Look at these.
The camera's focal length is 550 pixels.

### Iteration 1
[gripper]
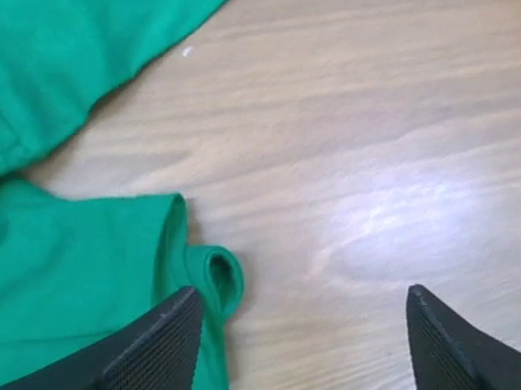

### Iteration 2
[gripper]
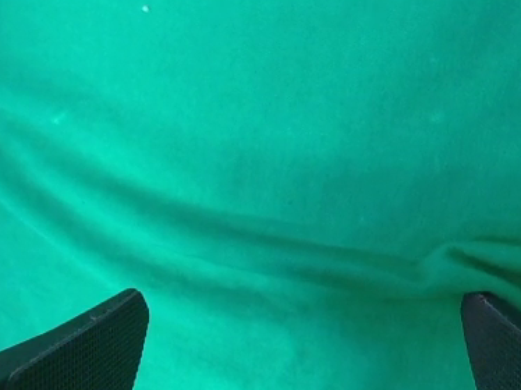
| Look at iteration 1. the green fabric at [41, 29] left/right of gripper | left |
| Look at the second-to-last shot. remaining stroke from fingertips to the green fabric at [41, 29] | 6 inches |
